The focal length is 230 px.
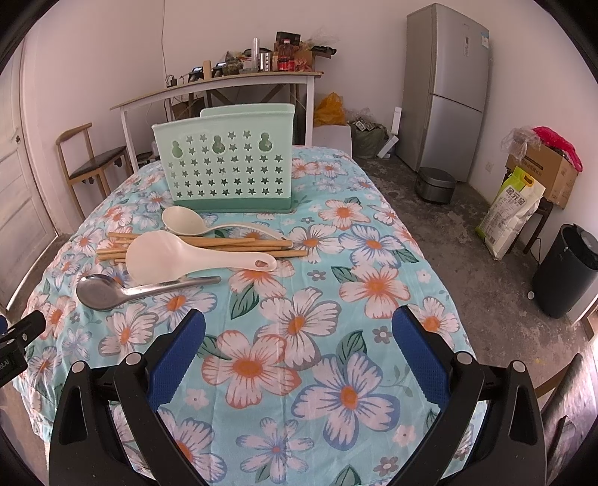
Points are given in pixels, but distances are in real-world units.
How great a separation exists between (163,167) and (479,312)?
3.719 ft

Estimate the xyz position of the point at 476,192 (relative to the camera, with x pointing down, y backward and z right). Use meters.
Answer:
(-0.502, -1.600, 1.664)

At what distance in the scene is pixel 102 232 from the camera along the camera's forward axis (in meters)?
0.251

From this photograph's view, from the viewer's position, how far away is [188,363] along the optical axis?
82mm

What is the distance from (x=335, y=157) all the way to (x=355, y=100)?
6.188 feet

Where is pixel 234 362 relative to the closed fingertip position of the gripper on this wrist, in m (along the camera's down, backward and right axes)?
(0.050, -0.024, -0.047)

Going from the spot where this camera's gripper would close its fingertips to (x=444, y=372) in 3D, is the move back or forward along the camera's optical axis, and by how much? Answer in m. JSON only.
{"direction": "back", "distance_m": 0.073}

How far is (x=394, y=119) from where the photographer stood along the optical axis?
5.848ft

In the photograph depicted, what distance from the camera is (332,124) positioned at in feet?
5.544

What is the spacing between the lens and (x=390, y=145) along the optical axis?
6.227 ft

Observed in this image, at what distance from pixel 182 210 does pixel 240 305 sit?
170 millimetres

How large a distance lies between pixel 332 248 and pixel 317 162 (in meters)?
0.237

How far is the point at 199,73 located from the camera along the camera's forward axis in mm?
1138

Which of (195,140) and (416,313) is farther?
(195,140)

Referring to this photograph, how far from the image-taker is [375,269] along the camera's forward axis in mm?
228

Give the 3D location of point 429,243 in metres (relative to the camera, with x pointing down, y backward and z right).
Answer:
(-0.020, -1.058, 0.696)

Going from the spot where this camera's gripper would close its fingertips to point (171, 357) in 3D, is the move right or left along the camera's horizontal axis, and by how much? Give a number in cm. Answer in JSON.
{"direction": "left", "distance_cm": 4.8}

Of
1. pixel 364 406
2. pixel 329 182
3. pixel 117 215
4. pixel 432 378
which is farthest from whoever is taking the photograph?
pixel 329 182

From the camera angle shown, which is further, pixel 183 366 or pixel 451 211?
pixel 451 211

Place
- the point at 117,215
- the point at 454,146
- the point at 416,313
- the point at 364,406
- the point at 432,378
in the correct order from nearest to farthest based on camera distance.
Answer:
1. the point at 432,378
2. the point at 364,406
3. the point at 416,313
4. the point at 117,215
5. the point at 454,146

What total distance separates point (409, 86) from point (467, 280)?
179.1 cm

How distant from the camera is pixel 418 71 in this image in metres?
1.323

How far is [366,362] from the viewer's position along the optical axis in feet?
0.503

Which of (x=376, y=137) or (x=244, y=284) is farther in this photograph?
(x=376, y=137)

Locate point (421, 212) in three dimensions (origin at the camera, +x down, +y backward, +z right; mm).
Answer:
(-216, -1277, 786)

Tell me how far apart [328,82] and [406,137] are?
0.891 metres

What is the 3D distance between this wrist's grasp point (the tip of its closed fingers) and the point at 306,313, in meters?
0.065
